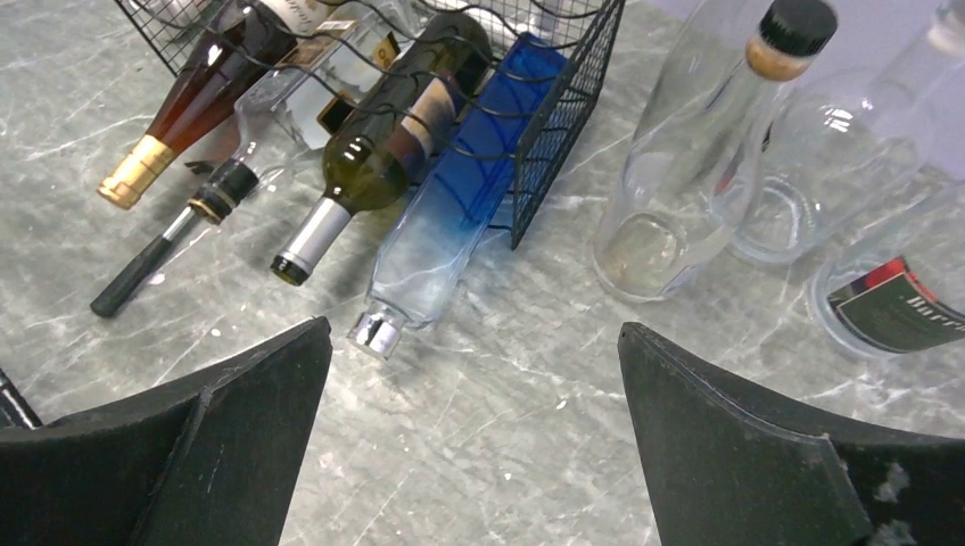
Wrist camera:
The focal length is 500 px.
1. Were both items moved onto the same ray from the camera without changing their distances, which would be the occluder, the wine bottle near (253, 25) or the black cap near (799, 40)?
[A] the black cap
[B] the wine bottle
[A]
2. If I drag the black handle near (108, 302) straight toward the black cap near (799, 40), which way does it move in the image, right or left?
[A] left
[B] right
[B]
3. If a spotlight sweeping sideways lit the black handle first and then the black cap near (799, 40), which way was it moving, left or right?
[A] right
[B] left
[A]
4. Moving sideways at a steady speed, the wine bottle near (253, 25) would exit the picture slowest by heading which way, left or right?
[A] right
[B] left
[A]
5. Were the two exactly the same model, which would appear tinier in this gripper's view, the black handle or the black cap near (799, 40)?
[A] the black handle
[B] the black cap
[A]
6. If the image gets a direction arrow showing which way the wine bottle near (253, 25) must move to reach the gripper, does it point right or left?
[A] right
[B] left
[A]
